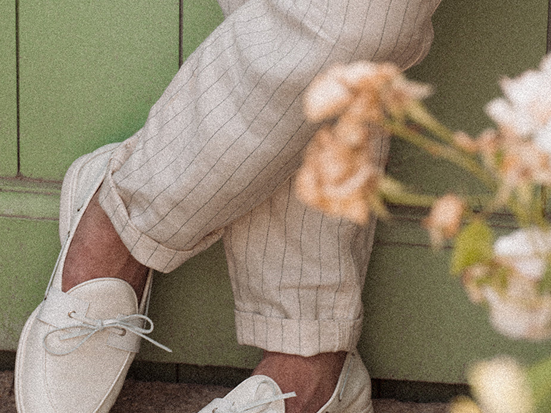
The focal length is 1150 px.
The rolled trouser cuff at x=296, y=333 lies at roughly 1.083 m from the camera.
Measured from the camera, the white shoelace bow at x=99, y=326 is 1.097 m away.
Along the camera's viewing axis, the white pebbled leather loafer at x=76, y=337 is 1.094 m out.
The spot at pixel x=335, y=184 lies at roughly 0.523 m from the camera.
